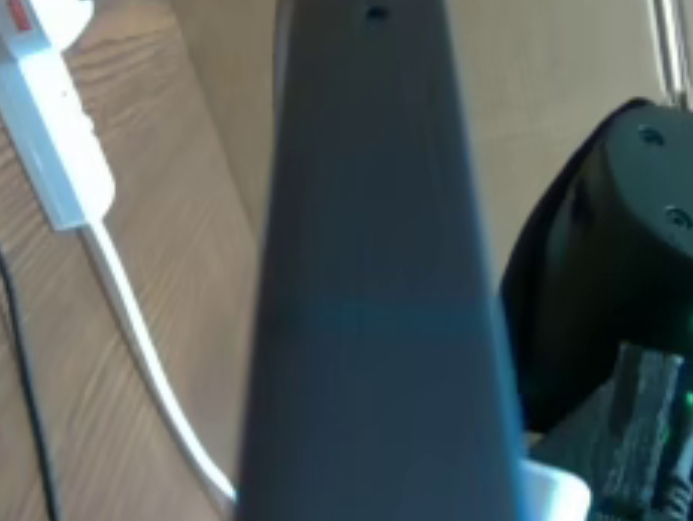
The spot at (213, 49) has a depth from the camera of 93 cm.
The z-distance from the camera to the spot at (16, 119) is 55 cm.
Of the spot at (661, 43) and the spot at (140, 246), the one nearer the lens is the spot at (140, 246).
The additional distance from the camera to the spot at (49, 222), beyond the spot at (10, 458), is 10 cm.
